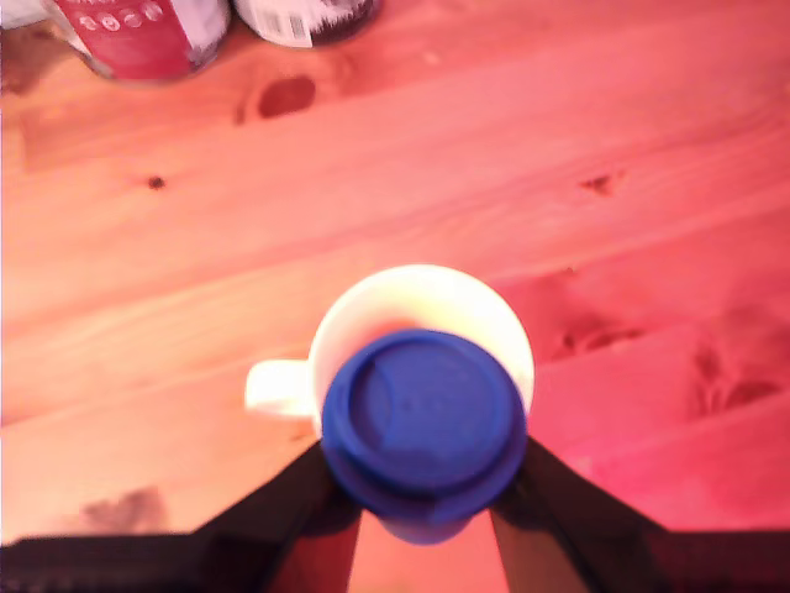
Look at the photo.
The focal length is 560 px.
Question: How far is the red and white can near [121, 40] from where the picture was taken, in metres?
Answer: It's 0.294 m away.

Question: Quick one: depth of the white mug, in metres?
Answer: Approximately 0.220 m.

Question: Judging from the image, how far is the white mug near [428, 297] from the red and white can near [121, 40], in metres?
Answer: 0.221 m

